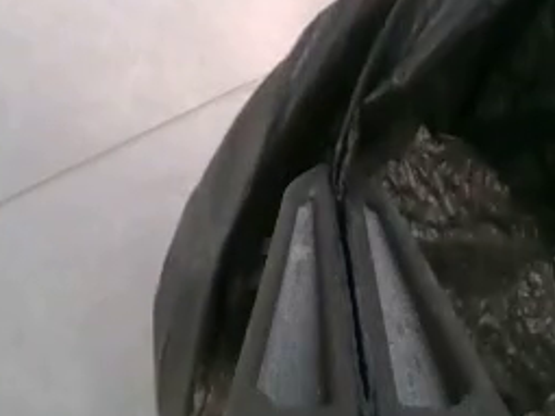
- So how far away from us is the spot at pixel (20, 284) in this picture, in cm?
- 40.2 cm.
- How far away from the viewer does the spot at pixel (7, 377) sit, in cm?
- 39.9 cm.
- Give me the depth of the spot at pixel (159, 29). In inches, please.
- 16.8 in.
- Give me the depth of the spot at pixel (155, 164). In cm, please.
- 42.0 cm.
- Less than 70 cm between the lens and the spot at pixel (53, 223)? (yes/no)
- Yes.
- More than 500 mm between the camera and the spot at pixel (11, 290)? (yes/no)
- No.
